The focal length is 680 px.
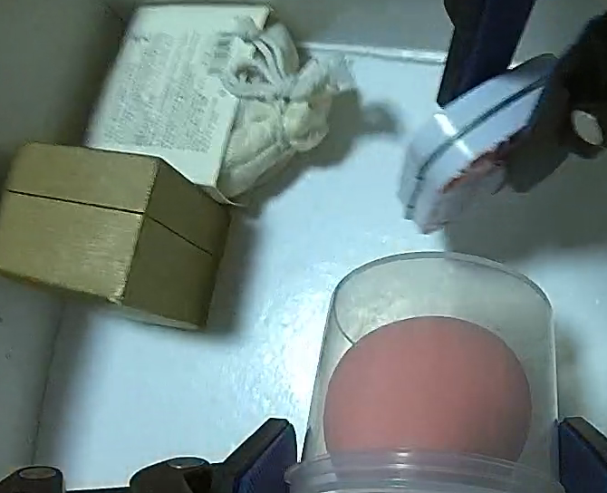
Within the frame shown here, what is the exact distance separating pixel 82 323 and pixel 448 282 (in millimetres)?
144

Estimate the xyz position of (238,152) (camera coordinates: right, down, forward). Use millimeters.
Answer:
(-20, -28, 205)

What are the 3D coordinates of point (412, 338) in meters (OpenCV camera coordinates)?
(0.022, 0.019, 0.135)

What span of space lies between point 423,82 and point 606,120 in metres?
0.129

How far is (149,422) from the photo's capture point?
8.61 inches

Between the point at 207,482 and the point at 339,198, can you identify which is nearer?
the point at 207,482

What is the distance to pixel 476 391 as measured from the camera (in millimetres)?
125

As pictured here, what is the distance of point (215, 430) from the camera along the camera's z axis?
0.212m

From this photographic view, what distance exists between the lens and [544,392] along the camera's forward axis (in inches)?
5.12

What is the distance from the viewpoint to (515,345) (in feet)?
0.439

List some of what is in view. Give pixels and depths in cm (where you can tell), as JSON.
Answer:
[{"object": "tan cardboard cube", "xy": [103, 229], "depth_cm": 18.0}, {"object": "cream cloth pouch", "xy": [285, 121], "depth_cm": 20.1}, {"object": "clear plastic container", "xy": [430, 391]}, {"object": "tin", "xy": [471, 148], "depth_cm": 11.3}, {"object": "printed paper packet", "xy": [175, 92], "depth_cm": 21.7}]

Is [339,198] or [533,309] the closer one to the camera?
[533,309]

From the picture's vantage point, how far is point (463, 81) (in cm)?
11.7

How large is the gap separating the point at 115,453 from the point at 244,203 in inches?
3.79

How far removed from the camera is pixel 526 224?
19.0 cm

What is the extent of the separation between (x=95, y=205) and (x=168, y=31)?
0.249 feet

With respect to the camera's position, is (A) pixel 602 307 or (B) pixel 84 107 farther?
(B) pixel 84 107

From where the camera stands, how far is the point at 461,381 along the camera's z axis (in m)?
0.127
